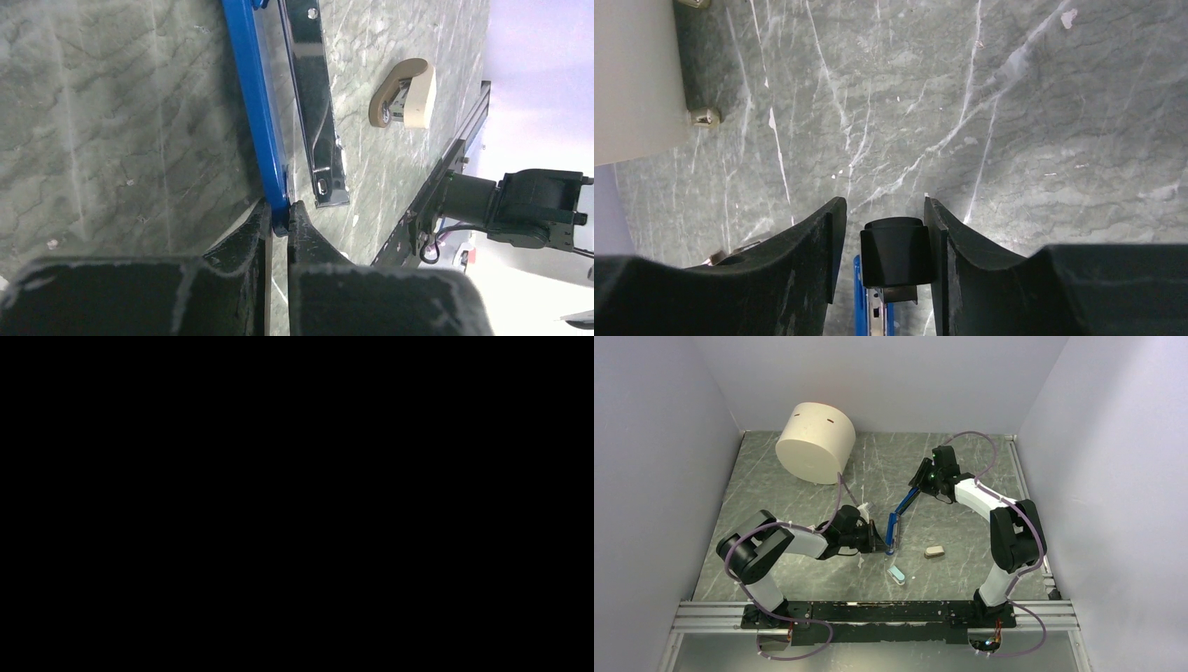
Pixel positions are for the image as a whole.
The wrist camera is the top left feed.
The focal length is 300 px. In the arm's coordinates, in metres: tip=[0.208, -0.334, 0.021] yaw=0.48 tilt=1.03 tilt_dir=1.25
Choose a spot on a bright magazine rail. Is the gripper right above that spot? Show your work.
Bright magazine rail: pixel (315, 105)
Going straight down, the gripper lands at: (259, 197)
Offset right in the image ≈ 0.001 m
Offset up in the image ≈ 0.049 m
Image right, in the arm's axes = (cos(yaw), sin(yaw)) = (cos(0.48), sin(0.48)) = (0.887, 0.462)
Image up, in the arm's axes = (-sin(yaw), cos(yaw)) = (-0.462, 0.887)
Move = offset right × image right + offset up × image up = 0.001 × (0.887, 0.462) + 0.049 × (-0.462, 0.887) = (-0.022, 0.044) m
Target = tip + move = (0.208, -0.334) + (-0.022, 0.044) = (0.186, -0.290) m
Distance to move = √((-0.022)² + 0.044²) = 0.049 m
Lined up (within 0.02 m)? 0.049 ≥ 0.02, so no
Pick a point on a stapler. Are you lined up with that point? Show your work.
Stapler: pixel (258, 105)
Going straight down, the gripper lands at: (259, 197)
Offset right in the image ≈ -0.021 m
Offset up in the image ≈ 0.049 m
Image right, in the arm's axes = (cos(yaw), sin(yaw)) = (cos(0.48), sin(0.48)) = (0.887, 0.462)
Image up, in the arm's axes = (-sin(yaw), cos(yaw)) = (-0.462, 0.887)
Move = offset right × image right + offset up × image up = -0.021 × (0.887, 0.462) + 0.049 × (-0.462, 0.887) = (-0.041, 0.034) m
Target = tip + move = (0.208, -0.334) + (-0.041, 0.034) = (0.167, -0.300) m
Distance to move = √((-0.041)² + 0.034²) = 0.053 m
Lined up (within 0.02 m)? 0.053 ≥ 0.02, so no
